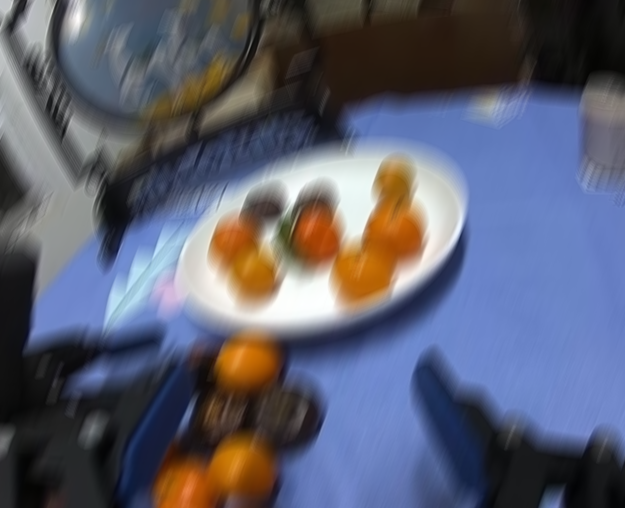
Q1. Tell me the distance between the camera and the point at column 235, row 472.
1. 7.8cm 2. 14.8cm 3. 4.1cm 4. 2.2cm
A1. 2

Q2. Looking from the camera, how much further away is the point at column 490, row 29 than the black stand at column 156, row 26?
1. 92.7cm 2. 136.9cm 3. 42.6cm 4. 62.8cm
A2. 3

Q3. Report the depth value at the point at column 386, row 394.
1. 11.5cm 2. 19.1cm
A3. 2

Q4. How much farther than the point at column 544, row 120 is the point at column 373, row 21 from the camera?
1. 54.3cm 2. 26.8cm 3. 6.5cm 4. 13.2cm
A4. 1

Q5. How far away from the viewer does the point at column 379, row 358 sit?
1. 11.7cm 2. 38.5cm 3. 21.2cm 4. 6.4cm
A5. 3

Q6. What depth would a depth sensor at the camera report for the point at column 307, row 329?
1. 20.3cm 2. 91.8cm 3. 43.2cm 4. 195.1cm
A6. 1

